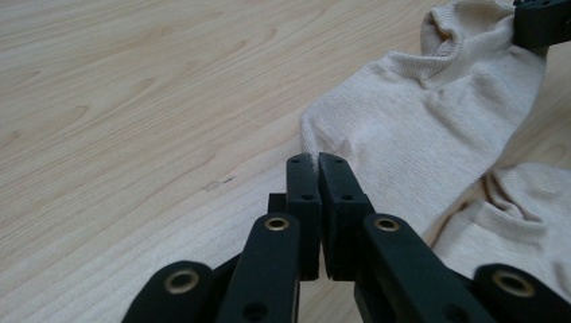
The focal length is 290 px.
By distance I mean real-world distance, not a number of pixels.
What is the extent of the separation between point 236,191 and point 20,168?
13.1cm

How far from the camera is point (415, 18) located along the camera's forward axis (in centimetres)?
28.7

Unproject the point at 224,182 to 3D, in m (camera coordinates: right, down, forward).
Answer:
(-0.036, 0.012, 0.170)

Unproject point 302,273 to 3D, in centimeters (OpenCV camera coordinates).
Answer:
(0.4, 3.0, 7.7)

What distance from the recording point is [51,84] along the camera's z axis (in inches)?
8.60

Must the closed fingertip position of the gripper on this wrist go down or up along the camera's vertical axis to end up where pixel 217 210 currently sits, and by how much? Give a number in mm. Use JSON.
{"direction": "down", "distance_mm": 19}

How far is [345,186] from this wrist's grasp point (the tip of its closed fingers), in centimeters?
3.0

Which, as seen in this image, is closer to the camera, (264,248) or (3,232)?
(264,248)

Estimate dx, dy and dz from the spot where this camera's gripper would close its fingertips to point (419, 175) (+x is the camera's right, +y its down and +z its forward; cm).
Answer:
(4.4, -0.2, 0.4)

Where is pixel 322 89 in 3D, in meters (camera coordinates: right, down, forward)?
(0.028, -0.055, 0.220)

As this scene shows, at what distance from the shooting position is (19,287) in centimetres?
13.4

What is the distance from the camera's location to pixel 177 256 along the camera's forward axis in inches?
5.69

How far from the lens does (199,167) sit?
6.94 inches

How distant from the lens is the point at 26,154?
179 millimetres

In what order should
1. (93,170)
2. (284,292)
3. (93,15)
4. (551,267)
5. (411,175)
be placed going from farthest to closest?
(93,15) → (93,170) → (551,267) → (411,175) → (284,292)

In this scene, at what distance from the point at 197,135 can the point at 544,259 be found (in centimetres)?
20.1

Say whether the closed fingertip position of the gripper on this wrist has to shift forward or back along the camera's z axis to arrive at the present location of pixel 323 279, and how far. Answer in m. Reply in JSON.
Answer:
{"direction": "forward", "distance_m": 0.023}

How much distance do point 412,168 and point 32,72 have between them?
0.281 meters

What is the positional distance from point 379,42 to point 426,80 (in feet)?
0.410

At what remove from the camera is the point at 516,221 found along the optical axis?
144 millimetres

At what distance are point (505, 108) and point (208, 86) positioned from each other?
7.27 inches

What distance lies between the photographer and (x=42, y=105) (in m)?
0.205

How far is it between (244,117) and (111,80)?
113mm

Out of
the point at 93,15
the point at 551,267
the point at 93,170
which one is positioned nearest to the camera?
the point at 551,267

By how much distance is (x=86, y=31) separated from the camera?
262 mm

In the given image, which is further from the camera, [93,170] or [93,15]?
[93,15]

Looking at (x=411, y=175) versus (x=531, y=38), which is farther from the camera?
(x=531, y=38)
